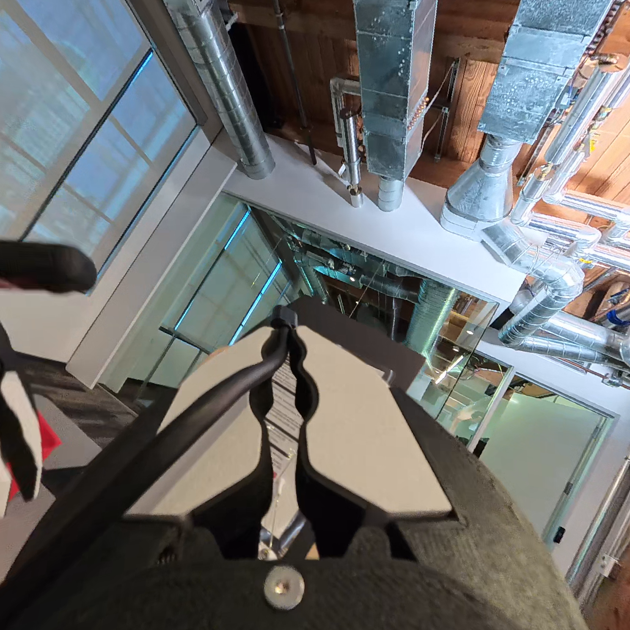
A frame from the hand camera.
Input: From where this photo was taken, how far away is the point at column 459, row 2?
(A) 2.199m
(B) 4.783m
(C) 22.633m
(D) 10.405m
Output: (A)
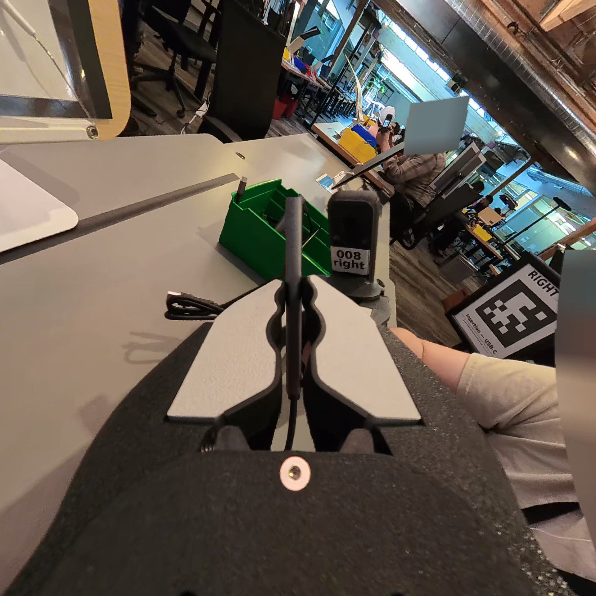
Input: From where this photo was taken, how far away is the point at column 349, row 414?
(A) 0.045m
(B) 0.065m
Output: (B)
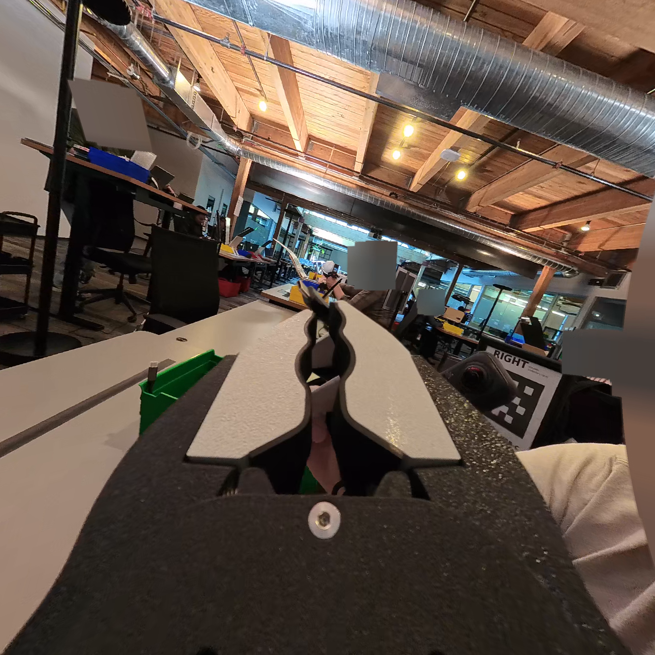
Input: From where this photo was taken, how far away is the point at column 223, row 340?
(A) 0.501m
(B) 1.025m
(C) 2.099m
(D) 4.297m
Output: (B)
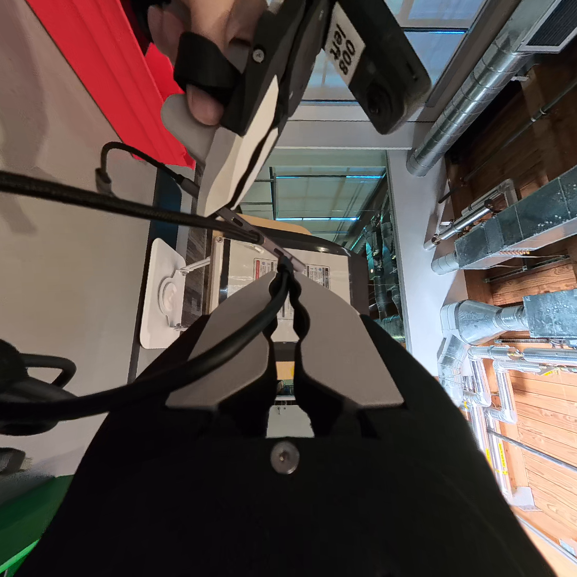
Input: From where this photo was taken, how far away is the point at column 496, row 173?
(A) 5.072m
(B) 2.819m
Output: (B)
